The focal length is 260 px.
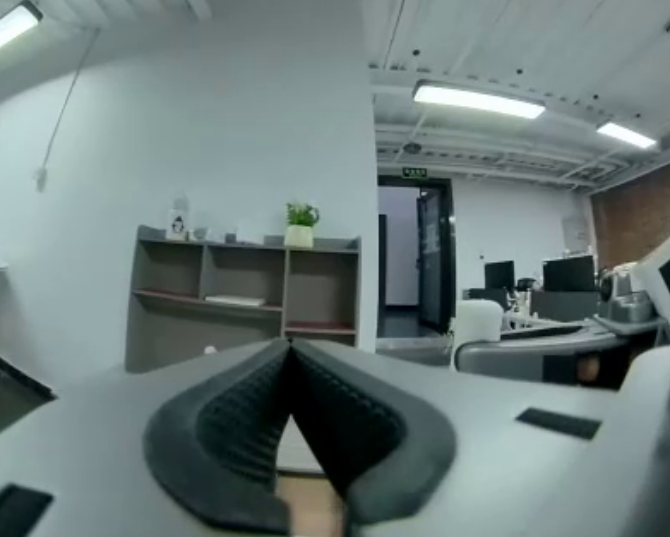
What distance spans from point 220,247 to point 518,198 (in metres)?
4.274

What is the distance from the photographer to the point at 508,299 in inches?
104.87

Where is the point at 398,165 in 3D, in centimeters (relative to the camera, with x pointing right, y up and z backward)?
(84.0, 127.0, -313.1)

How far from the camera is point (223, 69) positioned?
3.181 ft

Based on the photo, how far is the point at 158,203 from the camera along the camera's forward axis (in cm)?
93.4

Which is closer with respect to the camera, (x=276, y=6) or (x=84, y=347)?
(x=84, y=347)

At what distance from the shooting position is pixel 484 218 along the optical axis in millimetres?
3528

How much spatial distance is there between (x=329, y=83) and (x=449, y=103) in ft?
3.624

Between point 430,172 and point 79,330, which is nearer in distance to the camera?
point 79,330

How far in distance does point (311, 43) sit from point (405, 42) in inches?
37.06

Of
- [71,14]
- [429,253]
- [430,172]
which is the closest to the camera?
[71,14]

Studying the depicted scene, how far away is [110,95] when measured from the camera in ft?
2.968

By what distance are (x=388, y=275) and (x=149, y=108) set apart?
368.7 cm

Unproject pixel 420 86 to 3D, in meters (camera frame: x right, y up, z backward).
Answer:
(0.627, 1.168, -1.463)

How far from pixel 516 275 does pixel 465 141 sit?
209.6 centimetres

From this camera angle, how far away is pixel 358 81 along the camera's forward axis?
3.389 feet

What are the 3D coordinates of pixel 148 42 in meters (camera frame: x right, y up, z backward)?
(-1.104, 1.370, -0.927)

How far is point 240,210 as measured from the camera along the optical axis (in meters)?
0.967

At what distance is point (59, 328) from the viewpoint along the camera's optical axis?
86.5 centimetres

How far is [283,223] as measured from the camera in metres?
0.983

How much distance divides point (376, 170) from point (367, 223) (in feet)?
0.754

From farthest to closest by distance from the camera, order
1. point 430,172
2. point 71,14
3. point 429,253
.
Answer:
point 429,253
point 430,172
point 71,14

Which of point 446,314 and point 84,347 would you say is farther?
point 446,314
